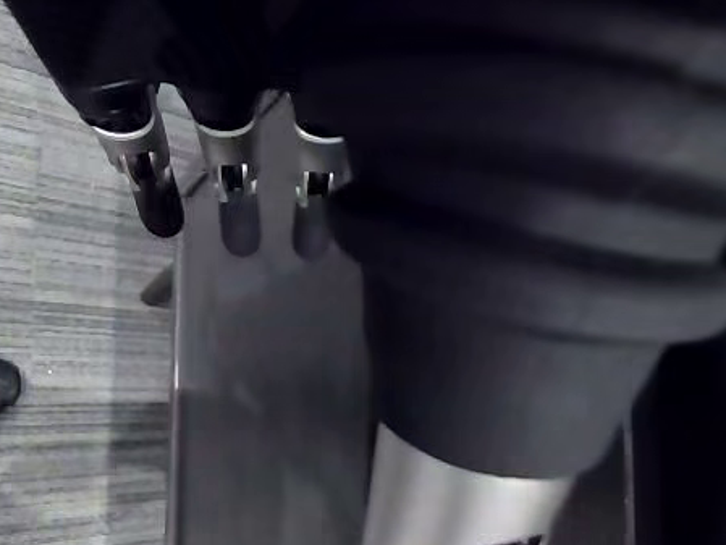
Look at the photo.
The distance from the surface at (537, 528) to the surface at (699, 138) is 5 cm.
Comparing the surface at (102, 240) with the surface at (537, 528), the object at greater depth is the surface at (102, 240).
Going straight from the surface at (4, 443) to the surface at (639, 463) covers 59 cm.
